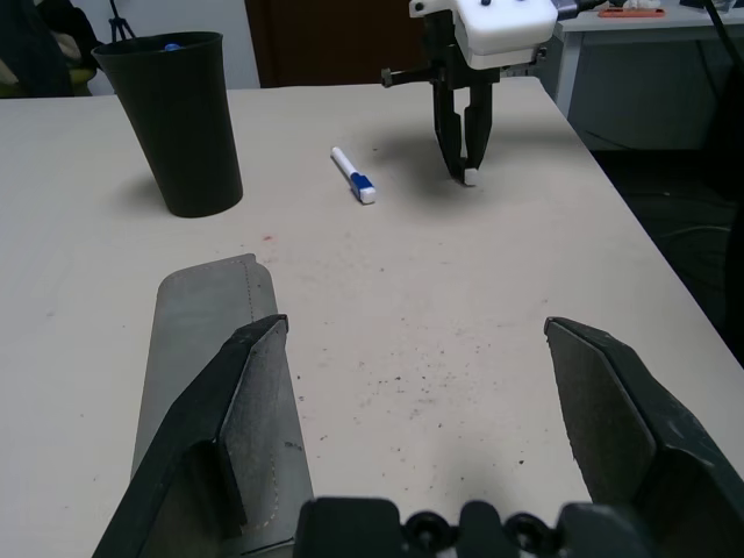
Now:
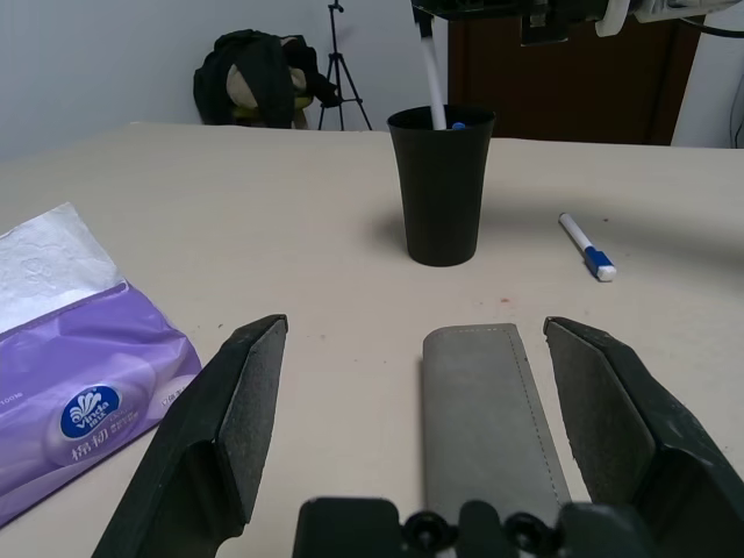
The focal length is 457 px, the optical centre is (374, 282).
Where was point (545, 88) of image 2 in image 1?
[350, 49]
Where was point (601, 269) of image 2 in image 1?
[362, 191]
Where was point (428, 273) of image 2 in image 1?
[188, 226]
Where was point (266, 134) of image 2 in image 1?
[12, 105]
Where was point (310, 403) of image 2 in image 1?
[21, 393]
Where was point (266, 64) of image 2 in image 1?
[18, 28]
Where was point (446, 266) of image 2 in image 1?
[209, 215]
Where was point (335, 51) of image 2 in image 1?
[116, 16]
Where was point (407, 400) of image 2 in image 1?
[145, 361]
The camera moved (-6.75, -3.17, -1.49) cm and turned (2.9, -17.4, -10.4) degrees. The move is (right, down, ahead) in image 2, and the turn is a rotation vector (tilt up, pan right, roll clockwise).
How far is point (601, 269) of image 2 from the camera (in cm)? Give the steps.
Same point in image 1: (362, 191)
Lens distortion: small
Without the rotation = (362, 191) rotated by (-2.9, 17.4, 10.4) degrees = (518, 224)
Disparity in x = 518 − 601 = -83 px
Pixels from centre = 518 − 374 = 144 px
Depth = (focal length × move right − pixels from centre × move ahead) / disparity = (457 × (-6.75) − 144 × (-1.49)) / (-83) = (-3084.75 − (-214.56)) / (-83) = -2870.19 / (-83) = 34.6 cm
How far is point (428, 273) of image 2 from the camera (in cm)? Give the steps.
Same point in image 1: (188, 226)
Lens distortion: small
Without the rotation = (188, 226) rotated by (-2.9, 17.4, 10.4) degrees = (346, 234)
Disparity in x = 346 − 428 = -82 px
Pixels from centre = 346 − 374 = -28 px
Depth = (focal length × move right − pixels from centre × move ahead) / disparity = (457 × (-6.75) − (-28) × (-1.49)) / (-82) = (-3084.75 − 41.72) / (-82) = -3126.47 / (-82) = 38.1 cm
